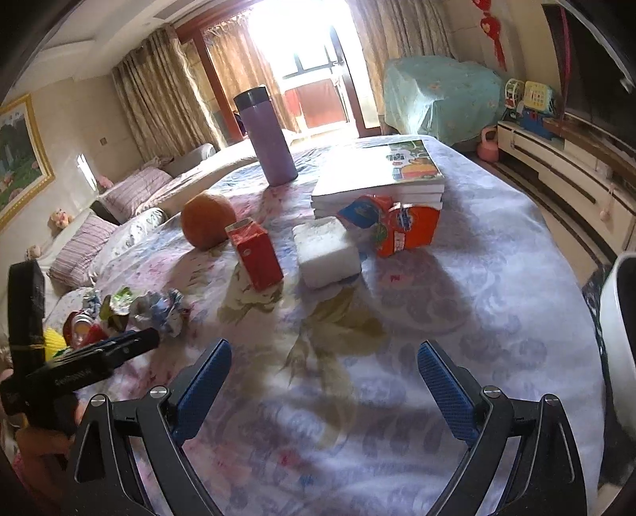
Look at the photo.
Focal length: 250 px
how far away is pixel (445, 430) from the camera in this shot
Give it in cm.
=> It's 10.1 cm away.
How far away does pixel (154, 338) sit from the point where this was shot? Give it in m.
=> Maybe 0.173 m.
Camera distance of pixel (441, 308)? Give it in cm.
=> The depth is 15.6 cm.
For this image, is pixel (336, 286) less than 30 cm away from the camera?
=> Yep.
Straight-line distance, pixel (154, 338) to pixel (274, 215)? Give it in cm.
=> The distance is about 22.8 cm.
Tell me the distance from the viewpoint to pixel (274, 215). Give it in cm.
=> It's about 33.6 cm away.
